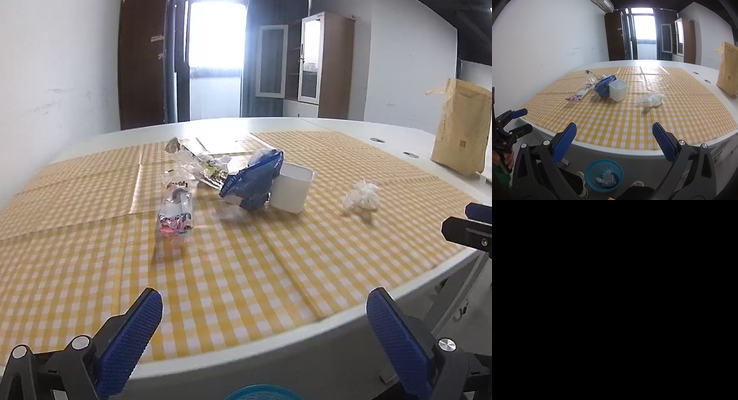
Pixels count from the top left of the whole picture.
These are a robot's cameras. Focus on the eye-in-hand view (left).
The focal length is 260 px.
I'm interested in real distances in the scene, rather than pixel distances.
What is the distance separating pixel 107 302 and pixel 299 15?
403.5 cm

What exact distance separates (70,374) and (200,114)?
12.870 feet

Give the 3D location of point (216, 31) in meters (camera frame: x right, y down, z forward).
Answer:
(-0.481, -2.494, 3.154)

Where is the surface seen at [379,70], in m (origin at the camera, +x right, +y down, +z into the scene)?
(1.376, -1.422, 2.208)

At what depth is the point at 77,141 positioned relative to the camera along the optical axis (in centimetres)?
103.6

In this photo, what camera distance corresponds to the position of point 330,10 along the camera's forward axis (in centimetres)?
250.2

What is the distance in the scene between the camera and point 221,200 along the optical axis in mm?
439

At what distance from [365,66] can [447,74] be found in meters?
1.505

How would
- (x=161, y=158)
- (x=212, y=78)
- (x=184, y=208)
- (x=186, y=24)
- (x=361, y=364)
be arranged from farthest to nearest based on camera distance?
(x=212, y=78)
(x=186, y=24)
(x=361, y=364)
(x=161, y=158)
(x=184, y=208)

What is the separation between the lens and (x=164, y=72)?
218.1 centimetres

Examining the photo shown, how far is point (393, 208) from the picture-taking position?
42.6 cm

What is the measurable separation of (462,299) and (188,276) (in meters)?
0.827

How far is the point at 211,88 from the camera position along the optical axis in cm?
357.7

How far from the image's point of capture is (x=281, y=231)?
0.357m

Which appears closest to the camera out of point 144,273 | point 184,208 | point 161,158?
point 144,273

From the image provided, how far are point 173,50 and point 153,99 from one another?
1271mm

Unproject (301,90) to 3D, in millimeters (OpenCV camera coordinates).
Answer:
(644, -1331, 2831)

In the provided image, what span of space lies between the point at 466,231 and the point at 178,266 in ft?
0.957

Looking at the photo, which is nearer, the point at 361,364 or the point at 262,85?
the point at 361,364

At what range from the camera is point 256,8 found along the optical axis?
283.5cm

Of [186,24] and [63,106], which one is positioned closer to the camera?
[63,106]

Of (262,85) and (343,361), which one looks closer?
(343,361)

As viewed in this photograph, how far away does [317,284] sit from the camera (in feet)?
0.855
